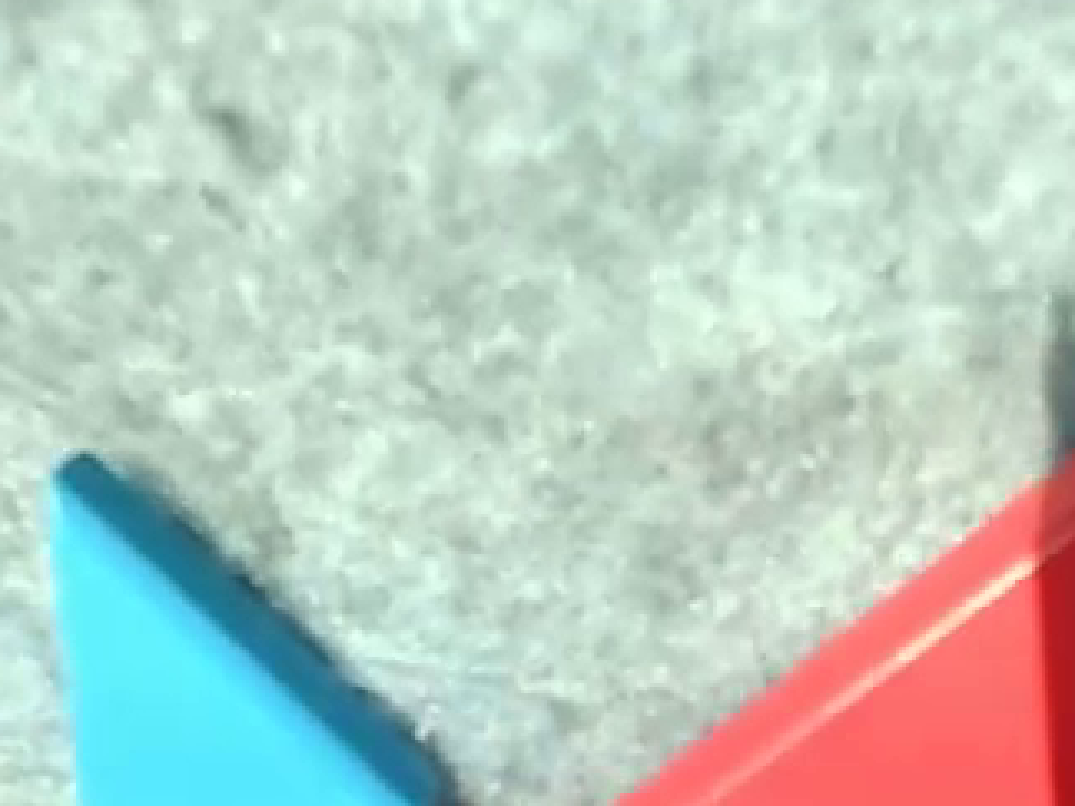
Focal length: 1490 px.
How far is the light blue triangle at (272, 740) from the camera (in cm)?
10.2
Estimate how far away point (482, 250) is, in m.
0.098
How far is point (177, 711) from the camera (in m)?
0.103
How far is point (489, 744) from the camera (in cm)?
11.3
